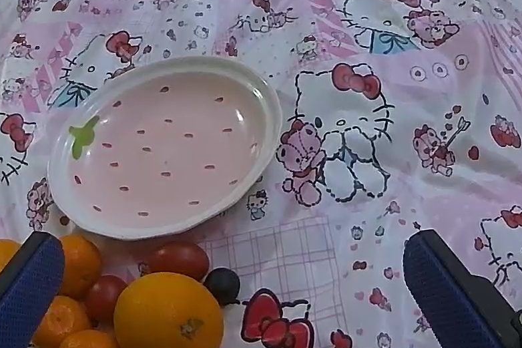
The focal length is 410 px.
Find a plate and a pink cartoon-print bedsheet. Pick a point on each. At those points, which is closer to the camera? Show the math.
Plate: at (163, 147), depth ≈ 35.0 cm
Pink cartoon-print bedsheet: at (486, 73), depth ≈ 30.6 cm
Comparison: 30.6 < 35.0
Closer: pink cartoon-print bedsheet
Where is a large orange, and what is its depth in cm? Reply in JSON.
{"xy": [167, 320], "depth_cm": 19.1}
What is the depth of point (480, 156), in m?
0.27
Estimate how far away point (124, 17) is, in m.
0.51
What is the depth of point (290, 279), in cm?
23.8
